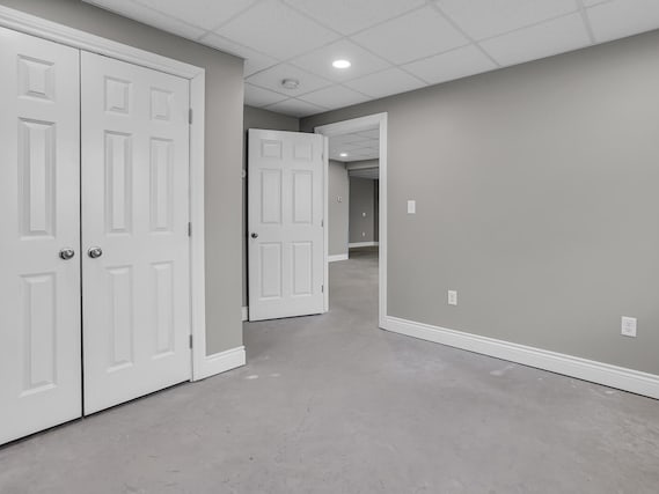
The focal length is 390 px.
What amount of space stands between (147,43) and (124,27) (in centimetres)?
14

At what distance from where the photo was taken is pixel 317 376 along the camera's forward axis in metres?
2.82

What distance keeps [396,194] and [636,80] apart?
201cm

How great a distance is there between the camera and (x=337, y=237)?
9928mm

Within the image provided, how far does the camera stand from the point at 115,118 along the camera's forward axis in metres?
2.31

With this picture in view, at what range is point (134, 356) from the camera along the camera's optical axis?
2444 mm

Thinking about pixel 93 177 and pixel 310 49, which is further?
pixel 310 49

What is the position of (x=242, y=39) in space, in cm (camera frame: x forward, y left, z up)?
(265, 59, 141)

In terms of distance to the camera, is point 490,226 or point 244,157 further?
point 244,157

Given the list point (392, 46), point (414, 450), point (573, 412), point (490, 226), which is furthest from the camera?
point (490, 226)

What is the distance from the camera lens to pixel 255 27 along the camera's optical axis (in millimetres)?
2476

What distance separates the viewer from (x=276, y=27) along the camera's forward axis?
2.47 m

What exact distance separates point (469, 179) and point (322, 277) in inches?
81.3

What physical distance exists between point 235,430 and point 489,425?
1.40m

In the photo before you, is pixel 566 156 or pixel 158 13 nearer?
pixel 158 13

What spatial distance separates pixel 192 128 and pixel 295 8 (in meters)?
1.02

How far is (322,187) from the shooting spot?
15.0 feet

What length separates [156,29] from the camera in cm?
250

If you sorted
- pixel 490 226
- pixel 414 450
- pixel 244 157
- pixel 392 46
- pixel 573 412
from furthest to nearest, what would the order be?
pixel 244 157 > pixel 490 226 > pixel 392 46 > pixel 573 412 > pixel 414 450

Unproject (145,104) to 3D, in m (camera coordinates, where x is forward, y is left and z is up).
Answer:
(2.43, 1.13, 0.88)

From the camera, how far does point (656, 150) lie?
243 cm

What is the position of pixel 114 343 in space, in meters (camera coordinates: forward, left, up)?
(2.35, 1.28, -0.57)

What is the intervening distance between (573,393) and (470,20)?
8.13 feet
